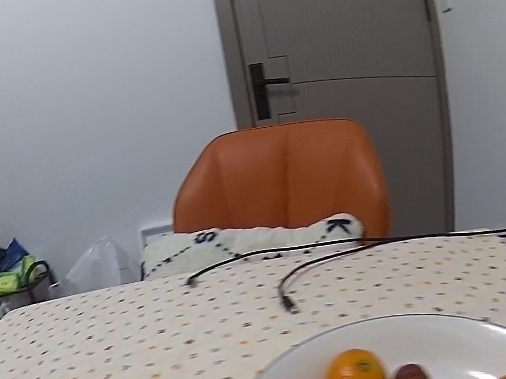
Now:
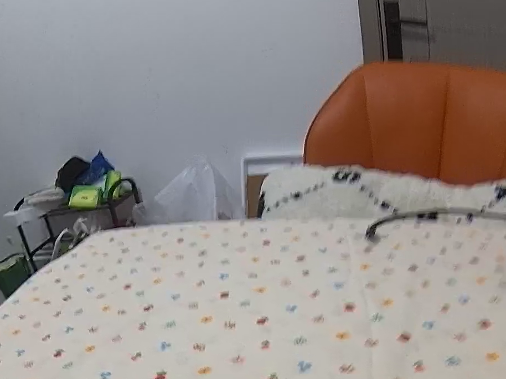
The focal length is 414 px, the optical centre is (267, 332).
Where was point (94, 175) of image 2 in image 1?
[12, 261]
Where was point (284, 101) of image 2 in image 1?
[171, 173]
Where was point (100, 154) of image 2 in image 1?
[14, 240]
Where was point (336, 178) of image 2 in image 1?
[197, 241]
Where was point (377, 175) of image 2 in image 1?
[231, 232]
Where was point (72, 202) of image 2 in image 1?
out of view
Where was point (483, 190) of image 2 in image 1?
[318, 226]
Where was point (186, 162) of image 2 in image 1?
[91, 240]
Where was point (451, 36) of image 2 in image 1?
[313, 87]
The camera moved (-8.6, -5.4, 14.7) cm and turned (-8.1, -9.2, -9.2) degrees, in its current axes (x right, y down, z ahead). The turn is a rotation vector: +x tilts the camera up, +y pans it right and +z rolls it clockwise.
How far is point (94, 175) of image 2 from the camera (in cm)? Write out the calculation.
In image 1: (12, 261)
Lens distortion: too large to triangulate
Estimated depth ≈ 159.5 cm
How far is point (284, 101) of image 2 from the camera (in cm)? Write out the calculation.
In image 1: (171, 173)
Lens distortion: too large to triangulate
Estimated depth ≈ 138.9 cm
